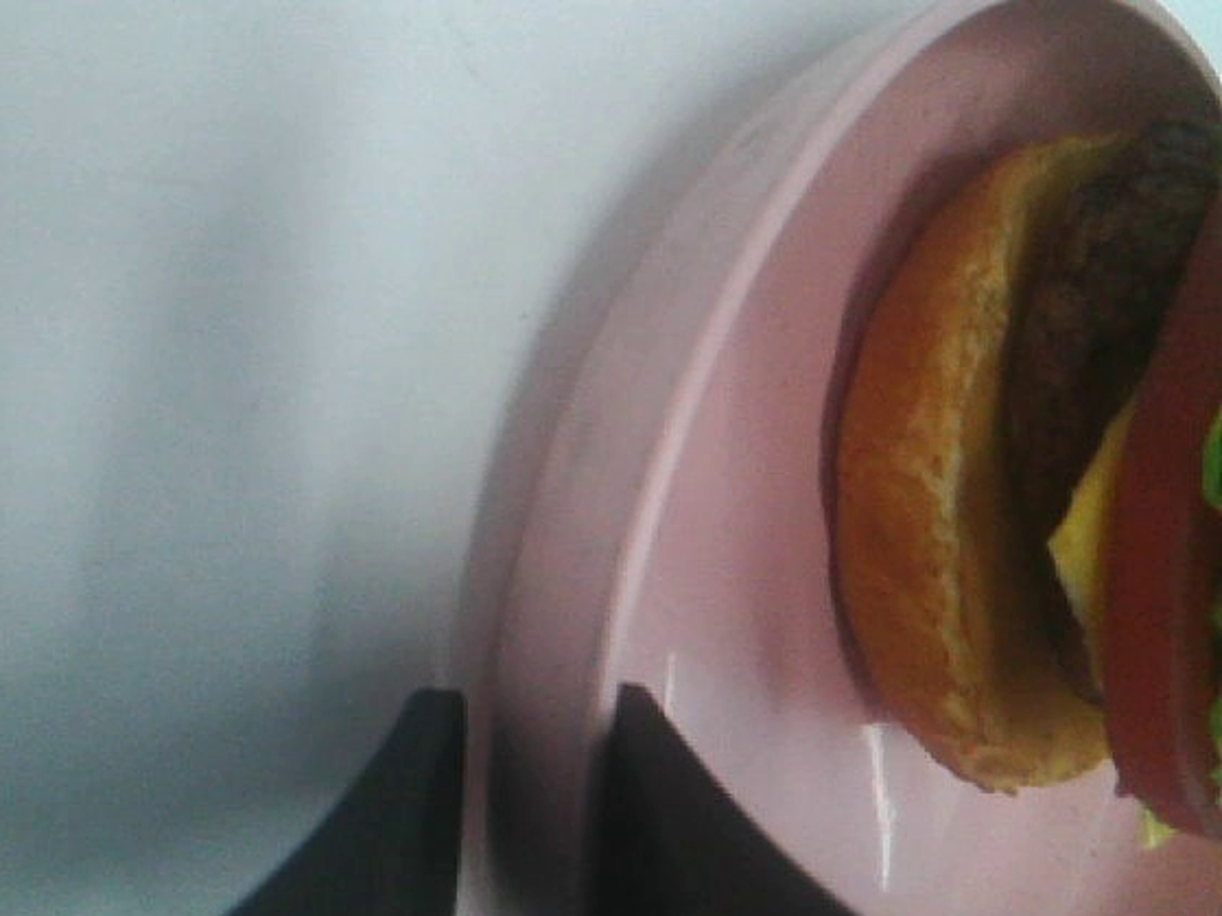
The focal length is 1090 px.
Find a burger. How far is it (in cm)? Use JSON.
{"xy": [1030, 525], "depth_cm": 15.6}
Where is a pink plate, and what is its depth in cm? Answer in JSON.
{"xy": [670, 556], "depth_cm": 14.8}
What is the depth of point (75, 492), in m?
0.104
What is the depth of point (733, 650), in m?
0.159
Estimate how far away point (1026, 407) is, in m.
0.152
